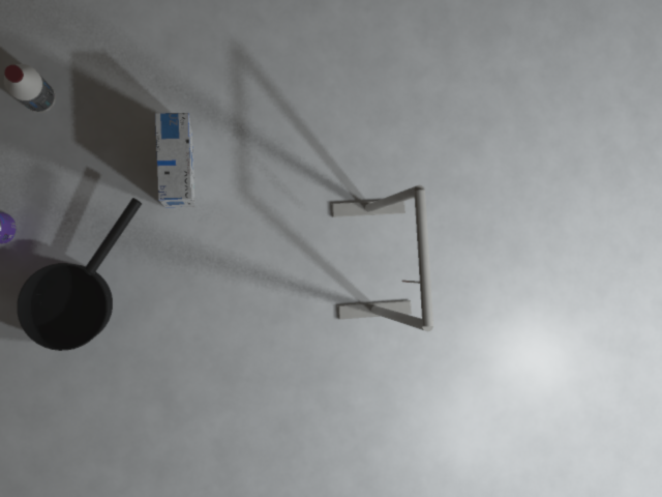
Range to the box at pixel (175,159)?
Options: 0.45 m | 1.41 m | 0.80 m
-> 1.41 m
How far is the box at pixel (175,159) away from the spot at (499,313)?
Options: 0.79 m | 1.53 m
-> 0.79 m
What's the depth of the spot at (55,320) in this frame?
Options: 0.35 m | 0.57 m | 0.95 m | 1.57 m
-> 1.57 m
